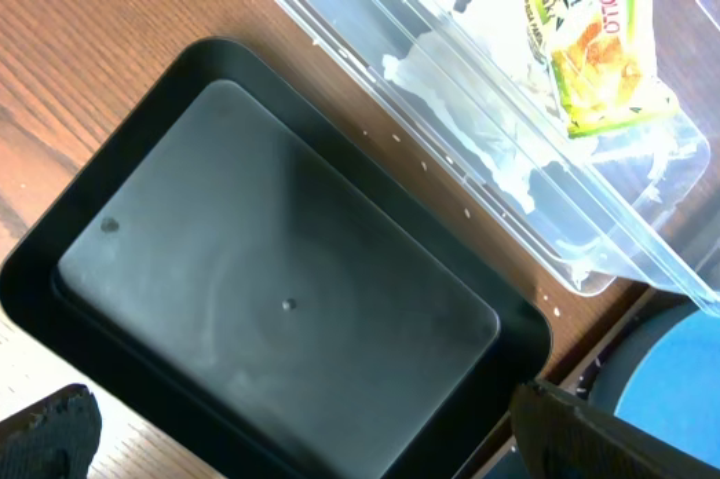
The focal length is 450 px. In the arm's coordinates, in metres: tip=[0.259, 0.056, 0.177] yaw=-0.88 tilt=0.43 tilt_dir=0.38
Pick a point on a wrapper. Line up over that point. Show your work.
Wrapper: pixel (596, 55)
Spot straight below the gripper: (258, 287)
Gap right in the picture ~ 0.181 m
Gap up in the picture ~ 0.134 m
Picture right, in the arm's axes = (cos(yaw), sin(yaw)) = (cos(-0.88), sin(-0.88)) = (0.637, -0.771)
Picture up, in the arm's axes = (-sin(yaw), cos(yaw)) = (0.771, 0.637)
Move = gap right * picture right + gap up * picture up = 0.181 * (0.637, -0.771) + 0.134 * (0.771, 0.637) = (0.219, -0.054) m
Target = tip + move = (0.259, 0.056) + (0.219, -0.054) = (0.478, 0.002) m
Distance to move = sqrt(0.219**2 + (-0.054)**2) = 0.226 m
Already lined up (within 0.02 m)? 0.226 >= 0.02, so no
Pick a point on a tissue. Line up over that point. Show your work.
Tissue: pixel (463, 95)
Spot straight below the gripper: (258, 287)
Gap right in the picture ~ 0.098 m
Gap up in the picture ~ 0.104 m
Picture right, in the arm's axes = (cos(yaw), sin(yaw)) = (cos(-0.88), sin(-0.88)) = (0.637, -0.771)
Picture up, in the arm's axes = (-sin(yaw), cos(yaw)) = (0.771, 0.637)
Move = gap right * picture right + gap up * picture up = 0.098 * (0.637, -0.771) + 0.104 * (0.771, 0.637) = (0.143, -0.009) m
Target = tip + move = (0.259, 0.056) + (0.143, -0.009) = (0.402, 0.047) m
Distance to move = sqrt(0.143**2 + (-0.009)**2) = 0.143 m
Already lined up (within 0.02 m)? 0.143 >= 0.02, so no
